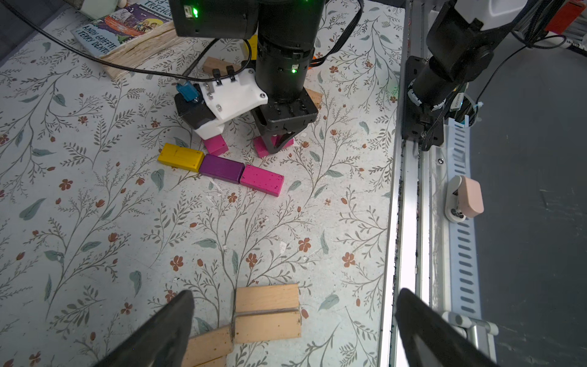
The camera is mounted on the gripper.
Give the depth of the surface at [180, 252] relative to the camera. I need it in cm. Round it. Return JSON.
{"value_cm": 27}
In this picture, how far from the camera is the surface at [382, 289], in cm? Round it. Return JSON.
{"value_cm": 27}
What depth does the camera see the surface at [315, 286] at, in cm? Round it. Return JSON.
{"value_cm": 27}
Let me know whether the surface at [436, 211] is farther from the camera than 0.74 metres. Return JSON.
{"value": false}
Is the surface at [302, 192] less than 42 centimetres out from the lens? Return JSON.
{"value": true}
